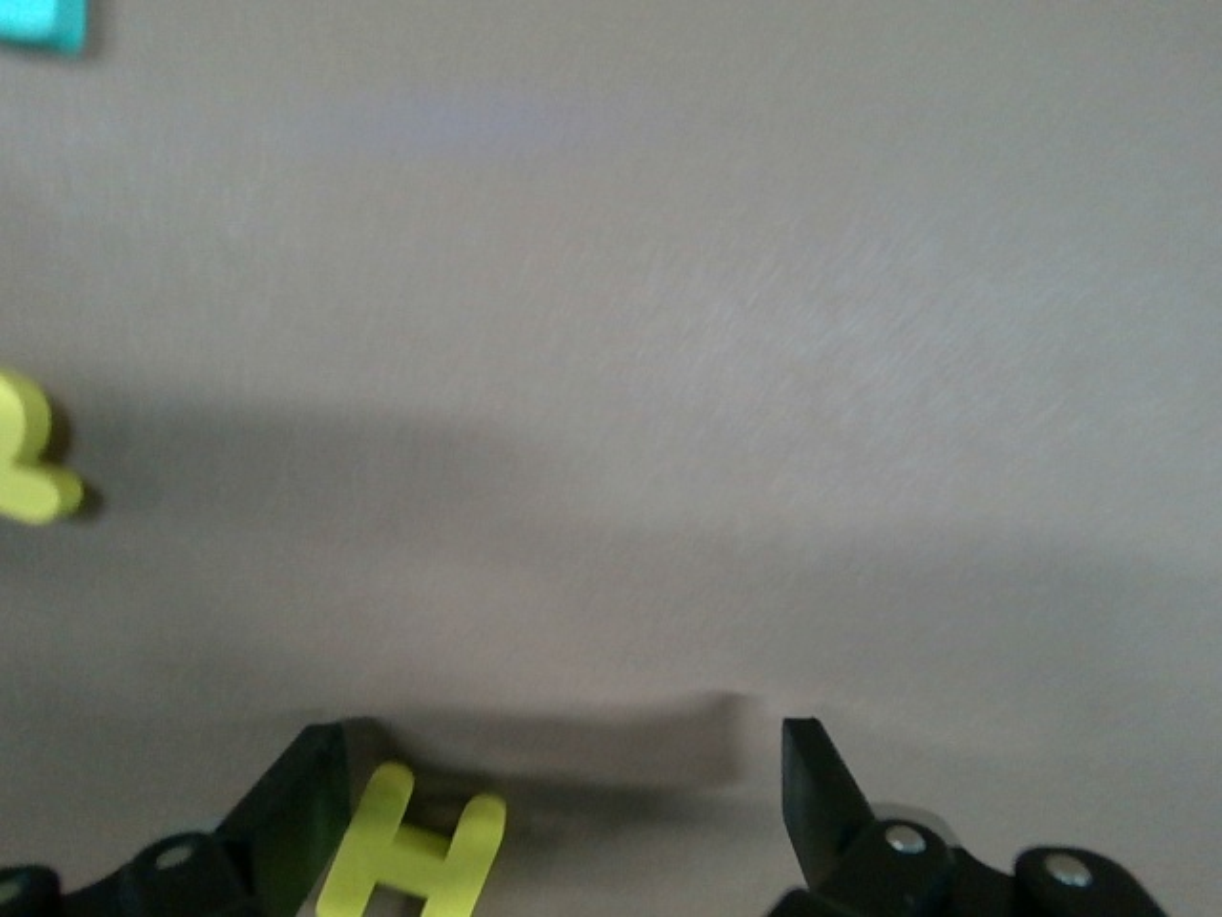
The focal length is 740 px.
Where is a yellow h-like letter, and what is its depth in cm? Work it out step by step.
Location: (384, 851)
Edge pixels: (345, 833), (481, 884)
Size in the image = √((481 - 345)² + (884 - 833)²) = 145 px
True size ≈ 2.9 cm
Distance from the camera = focal length · true size / size in the image = 740 · 2.9 / 145 = 14.8 cm
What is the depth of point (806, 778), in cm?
12.9
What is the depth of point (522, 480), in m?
0.153
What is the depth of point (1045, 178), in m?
0.161
